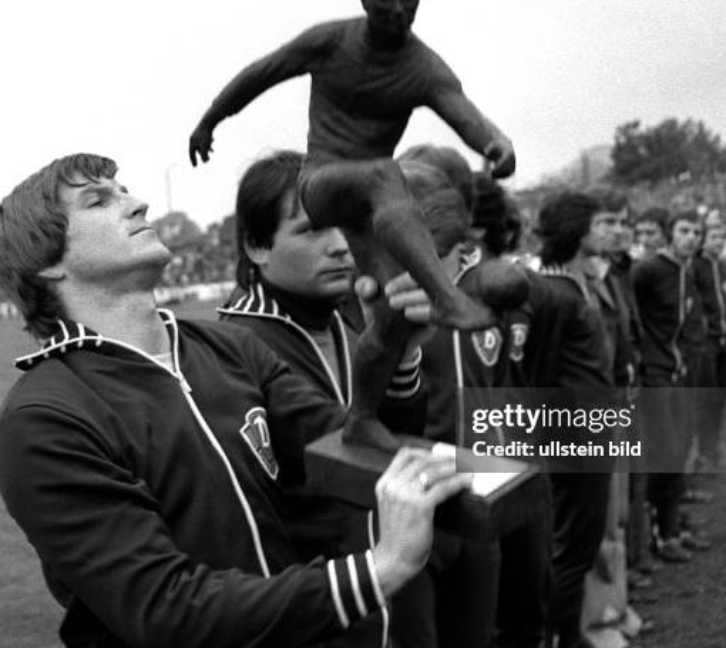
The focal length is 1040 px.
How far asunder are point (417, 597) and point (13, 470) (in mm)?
1207

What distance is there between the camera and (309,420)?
1.81 metres

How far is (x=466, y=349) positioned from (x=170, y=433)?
1.43 metres

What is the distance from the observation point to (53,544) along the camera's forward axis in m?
1.47

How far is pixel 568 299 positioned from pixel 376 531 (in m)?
1.90

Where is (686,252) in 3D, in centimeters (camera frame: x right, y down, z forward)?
(179, -39, 571)

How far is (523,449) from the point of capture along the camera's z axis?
8.07ft

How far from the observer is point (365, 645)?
210cm

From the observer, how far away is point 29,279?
1.75 m

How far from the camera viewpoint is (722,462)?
6.01 meters

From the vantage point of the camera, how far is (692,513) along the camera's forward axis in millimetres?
6200

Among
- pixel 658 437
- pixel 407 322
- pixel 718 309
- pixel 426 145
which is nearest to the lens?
pixel 407 322

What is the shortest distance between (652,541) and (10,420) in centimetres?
467

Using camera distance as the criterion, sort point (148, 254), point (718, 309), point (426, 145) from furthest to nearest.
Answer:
point (718, 309) → point (426, 145) → point (148, 254)

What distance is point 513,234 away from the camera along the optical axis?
3678 mm

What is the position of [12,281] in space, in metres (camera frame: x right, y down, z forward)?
(-0.60, -0.07, 1.78)

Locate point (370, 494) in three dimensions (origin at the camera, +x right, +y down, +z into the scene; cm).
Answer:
(1, 25, 150)

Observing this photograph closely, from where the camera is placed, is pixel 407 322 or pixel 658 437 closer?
pixel 407 322

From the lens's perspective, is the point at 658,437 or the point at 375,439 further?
the point at 658,437

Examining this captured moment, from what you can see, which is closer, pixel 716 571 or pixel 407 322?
pixel 407 322

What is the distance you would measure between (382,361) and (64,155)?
736mm

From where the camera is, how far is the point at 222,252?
3499 centimetres

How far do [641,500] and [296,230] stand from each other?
11.3 ft
